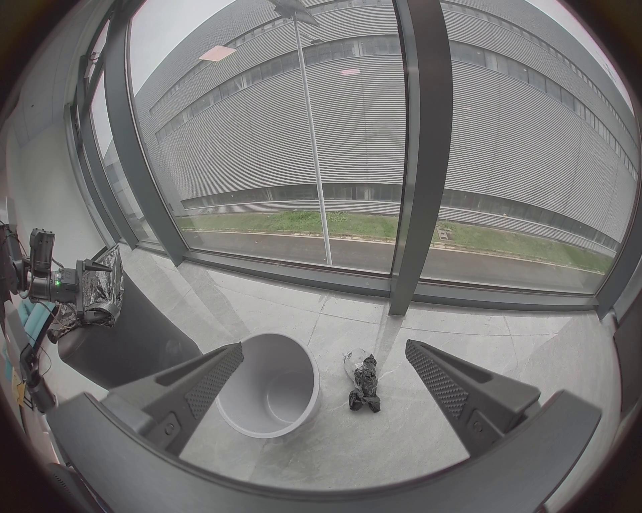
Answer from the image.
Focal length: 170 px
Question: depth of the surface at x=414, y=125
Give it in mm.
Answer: 289 mm.

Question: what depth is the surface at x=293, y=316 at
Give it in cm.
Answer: 68.7 cm.

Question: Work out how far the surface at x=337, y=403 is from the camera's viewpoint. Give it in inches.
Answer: 16.5 in.

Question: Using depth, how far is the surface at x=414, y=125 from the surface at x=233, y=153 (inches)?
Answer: 24.8 in.

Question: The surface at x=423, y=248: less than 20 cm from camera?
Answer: No.

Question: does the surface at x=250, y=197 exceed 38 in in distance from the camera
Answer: No.

